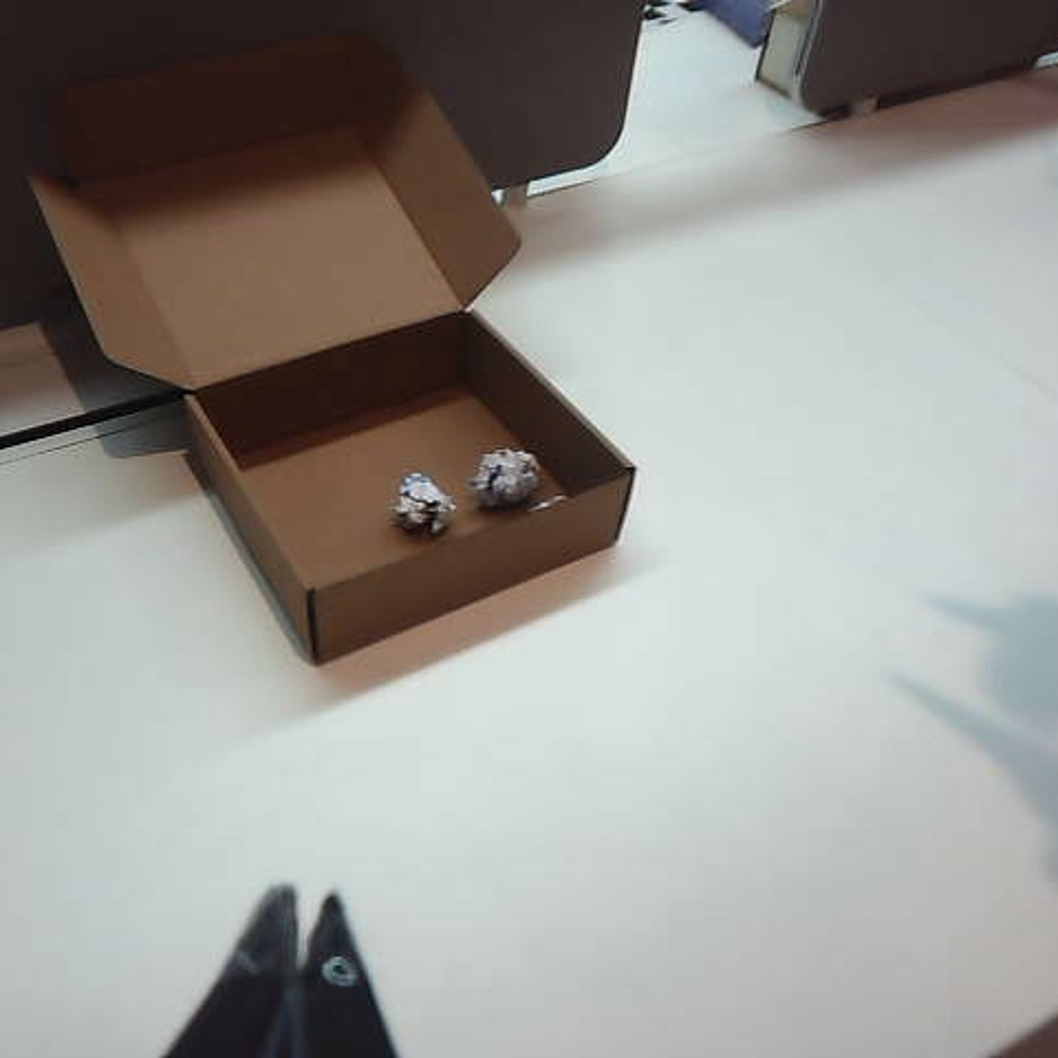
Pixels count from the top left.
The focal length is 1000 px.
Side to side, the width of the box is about 24.0 centimeters.
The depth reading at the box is 68.8 centimeters.
